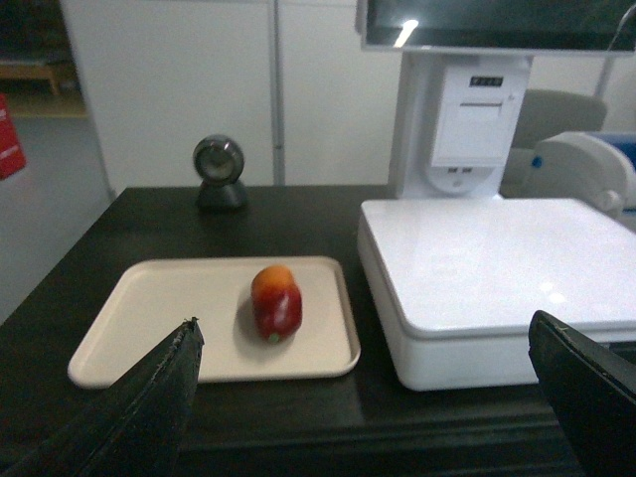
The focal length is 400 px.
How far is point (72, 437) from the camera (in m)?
0.065
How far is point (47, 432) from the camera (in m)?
0.359
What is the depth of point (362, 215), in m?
0.566
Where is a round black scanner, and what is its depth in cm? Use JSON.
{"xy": [220, 171], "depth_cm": 73.5}
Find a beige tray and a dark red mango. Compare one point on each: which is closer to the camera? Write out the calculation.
Beige tray: pixel (169, 318), depth ~ 49.0 cm
Dark red mango: pixel (277, 301), depth ~ 43.9 cm
Comparison: 43.9 < 49.0
Closer: dark red mango
